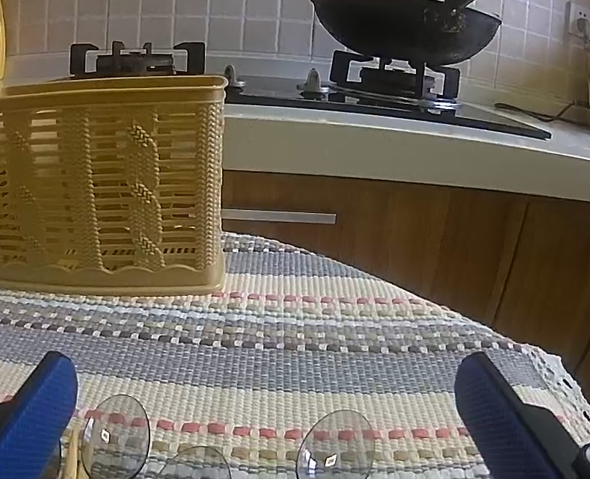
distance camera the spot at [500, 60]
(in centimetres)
Approximately 98.1 cm
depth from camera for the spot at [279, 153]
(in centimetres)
Approximately 41.7 cm
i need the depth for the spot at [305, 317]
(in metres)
Approximately 0.311 m
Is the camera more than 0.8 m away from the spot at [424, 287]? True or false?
False
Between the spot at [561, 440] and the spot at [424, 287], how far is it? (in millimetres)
Approximately 458 mm
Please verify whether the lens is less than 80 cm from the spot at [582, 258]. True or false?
True
